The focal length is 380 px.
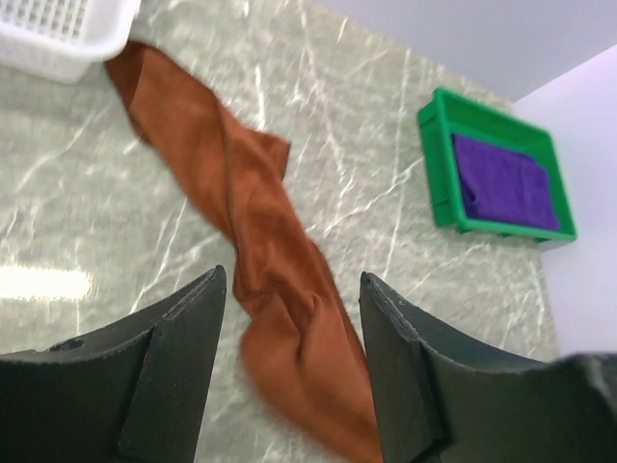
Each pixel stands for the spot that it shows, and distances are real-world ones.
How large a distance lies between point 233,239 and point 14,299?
208mm

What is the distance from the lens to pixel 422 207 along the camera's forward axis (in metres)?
0.625

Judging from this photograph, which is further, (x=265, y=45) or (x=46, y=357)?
(x=265, y=45)

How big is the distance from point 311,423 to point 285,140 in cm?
35.4

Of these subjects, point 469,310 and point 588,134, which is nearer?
point 469,310

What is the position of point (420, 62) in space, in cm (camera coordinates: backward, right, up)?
(-73.3, 22.2, 33.6)

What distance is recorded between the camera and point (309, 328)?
1.415ft

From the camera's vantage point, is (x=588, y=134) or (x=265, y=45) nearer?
(x=265, y=45)

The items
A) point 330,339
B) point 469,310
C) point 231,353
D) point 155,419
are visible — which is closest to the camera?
point 155,419

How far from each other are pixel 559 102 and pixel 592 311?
44.6 cm

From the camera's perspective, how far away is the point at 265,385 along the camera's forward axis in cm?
40.8

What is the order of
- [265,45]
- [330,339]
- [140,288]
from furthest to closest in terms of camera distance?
1. [265,45]
2. [330,339]
3. [140,288]

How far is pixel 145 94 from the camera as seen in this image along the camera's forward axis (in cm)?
41.1

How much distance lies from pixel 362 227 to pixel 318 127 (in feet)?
0.519

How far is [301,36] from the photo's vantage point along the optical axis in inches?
22.87

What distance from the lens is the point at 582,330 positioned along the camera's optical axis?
0.723 meters

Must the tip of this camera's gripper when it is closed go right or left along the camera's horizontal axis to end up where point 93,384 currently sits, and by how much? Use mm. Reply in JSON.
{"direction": "left", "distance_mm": 28}

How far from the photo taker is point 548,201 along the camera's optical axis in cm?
74.5

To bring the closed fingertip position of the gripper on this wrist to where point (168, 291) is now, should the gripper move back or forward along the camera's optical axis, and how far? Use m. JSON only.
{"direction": "forward", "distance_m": 0.239}

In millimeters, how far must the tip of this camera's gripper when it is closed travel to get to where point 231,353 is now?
289

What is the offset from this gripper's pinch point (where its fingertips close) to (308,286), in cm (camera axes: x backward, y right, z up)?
(-31.2, 0.8, -4.7)

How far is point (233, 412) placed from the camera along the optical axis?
15.42 inches

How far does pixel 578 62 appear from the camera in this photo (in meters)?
0.781

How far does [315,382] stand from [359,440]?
0.311ft

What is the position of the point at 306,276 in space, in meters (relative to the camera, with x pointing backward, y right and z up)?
(-0.463, -0.001, -0.052)

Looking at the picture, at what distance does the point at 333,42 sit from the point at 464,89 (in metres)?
0.339

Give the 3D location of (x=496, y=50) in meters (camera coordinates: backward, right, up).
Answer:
(-0.742, 0.377, 0.364)
